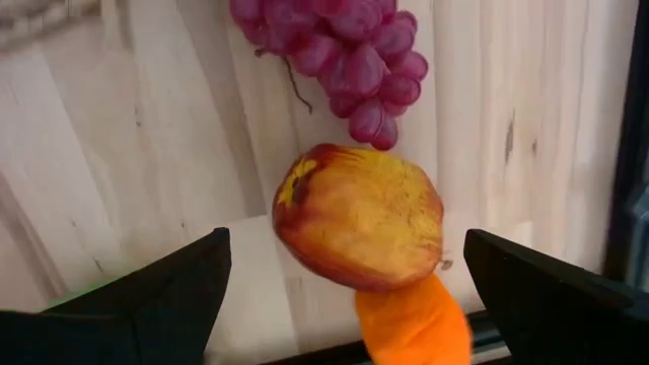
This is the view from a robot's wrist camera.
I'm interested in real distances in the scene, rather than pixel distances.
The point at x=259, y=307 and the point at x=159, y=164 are 11.6 cm apart.
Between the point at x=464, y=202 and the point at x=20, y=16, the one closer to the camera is the point at x=20, y=16.
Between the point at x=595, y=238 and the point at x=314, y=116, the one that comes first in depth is the point at x=314, y=116.
